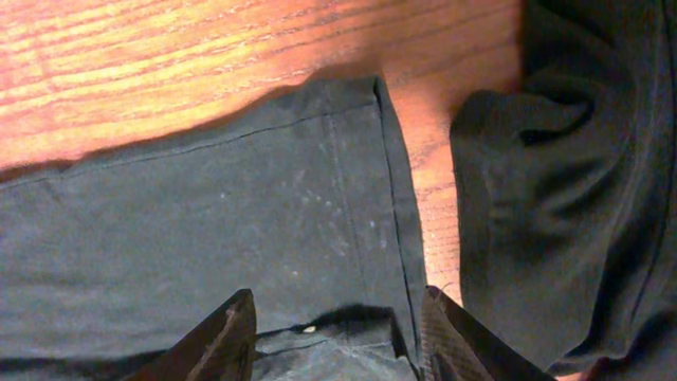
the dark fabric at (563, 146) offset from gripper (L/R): 0.079 m to the right
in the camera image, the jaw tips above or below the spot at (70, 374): above
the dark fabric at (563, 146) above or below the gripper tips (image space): above
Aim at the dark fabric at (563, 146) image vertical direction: up
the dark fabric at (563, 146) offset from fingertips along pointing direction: 0.043 m
